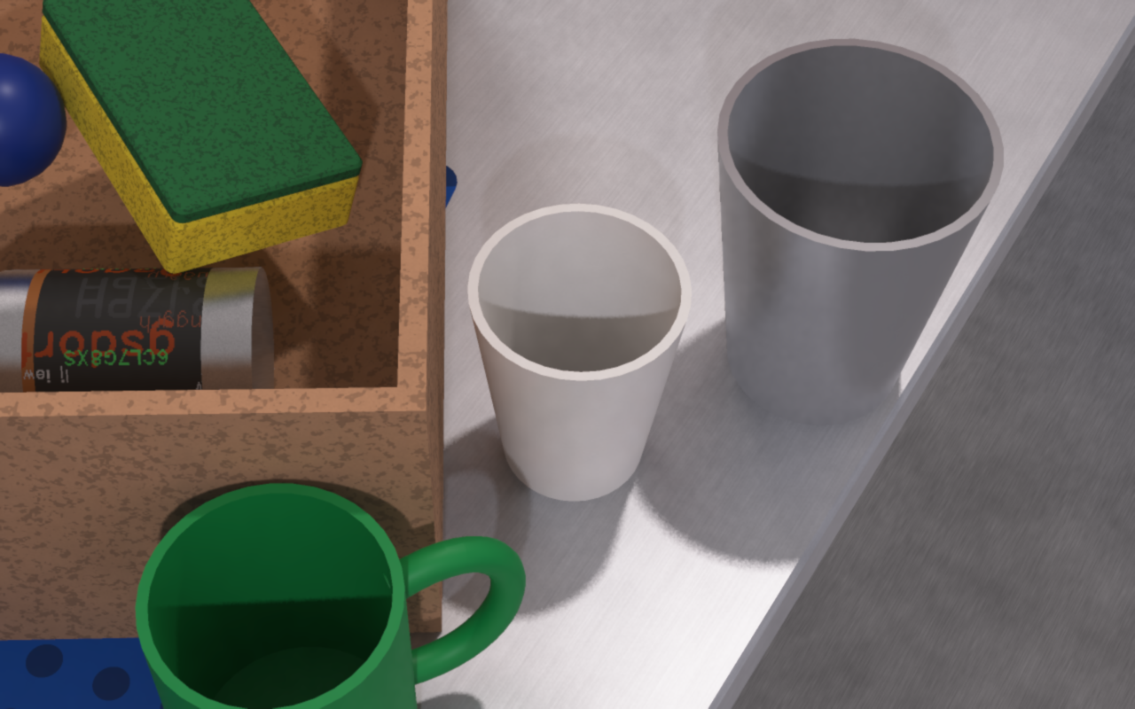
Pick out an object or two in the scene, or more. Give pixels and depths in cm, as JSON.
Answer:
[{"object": "cup", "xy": [577, 321], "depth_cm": 59.0}]

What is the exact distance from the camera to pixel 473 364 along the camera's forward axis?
0.62 meters

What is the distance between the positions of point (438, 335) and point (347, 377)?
2.33 inches

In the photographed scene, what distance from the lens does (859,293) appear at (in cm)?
53.6

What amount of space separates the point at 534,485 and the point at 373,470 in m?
0.11

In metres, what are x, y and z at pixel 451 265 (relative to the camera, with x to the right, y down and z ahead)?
(-0.040, -0.031, 0.646)

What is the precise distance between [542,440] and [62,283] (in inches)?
6.08

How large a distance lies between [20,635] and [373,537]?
0.471 ft

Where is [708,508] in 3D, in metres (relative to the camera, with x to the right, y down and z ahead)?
(0.045, 0.049, 0.590)

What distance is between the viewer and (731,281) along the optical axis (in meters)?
0.57

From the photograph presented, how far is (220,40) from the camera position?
598 mm

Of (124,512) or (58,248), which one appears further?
(58,248)

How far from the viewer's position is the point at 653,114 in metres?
0.69

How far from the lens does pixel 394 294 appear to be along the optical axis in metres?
0.63

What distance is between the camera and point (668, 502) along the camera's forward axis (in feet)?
1.94

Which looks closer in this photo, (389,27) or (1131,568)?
(389,27)

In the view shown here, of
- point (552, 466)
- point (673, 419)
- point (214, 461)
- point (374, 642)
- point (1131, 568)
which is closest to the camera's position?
point (214, 461)

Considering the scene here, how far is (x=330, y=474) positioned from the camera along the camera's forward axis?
487 mm
